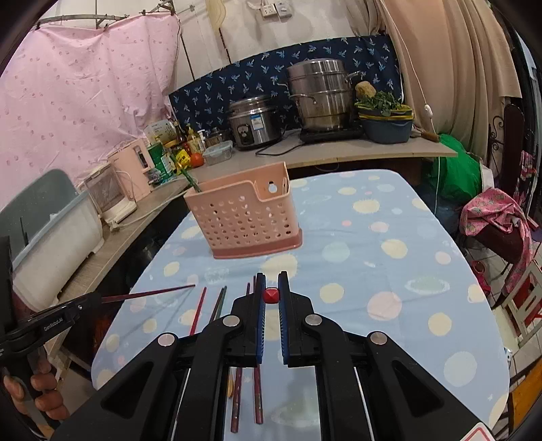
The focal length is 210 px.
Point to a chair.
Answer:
[501, 244]

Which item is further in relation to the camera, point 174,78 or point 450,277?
point 174,78

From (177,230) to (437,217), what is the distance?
1.104 m

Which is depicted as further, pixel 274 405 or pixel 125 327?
pixel 125 327

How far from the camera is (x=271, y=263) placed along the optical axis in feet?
1.188

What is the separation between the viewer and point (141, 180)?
2.449ft

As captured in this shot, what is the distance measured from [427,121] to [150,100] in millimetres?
1568

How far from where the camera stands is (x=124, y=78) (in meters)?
0.721

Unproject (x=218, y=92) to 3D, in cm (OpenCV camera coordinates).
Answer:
(-33.0, -83.1, 106.2)

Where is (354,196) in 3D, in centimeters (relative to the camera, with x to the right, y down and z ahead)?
(19.6, -7.5, 47.4)

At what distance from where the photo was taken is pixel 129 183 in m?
0.704

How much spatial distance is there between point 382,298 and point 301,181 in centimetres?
44.9

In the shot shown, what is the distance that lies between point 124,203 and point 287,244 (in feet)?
2.182

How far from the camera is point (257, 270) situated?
35.7 cm

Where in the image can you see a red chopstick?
(272, 295)

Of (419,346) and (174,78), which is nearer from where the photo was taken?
(419,346)

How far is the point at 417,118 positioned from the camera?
0.811 meters

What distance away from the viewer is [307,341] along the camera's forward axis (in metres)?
0.067

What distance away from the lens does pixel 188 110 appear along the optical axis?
1164 millimetres
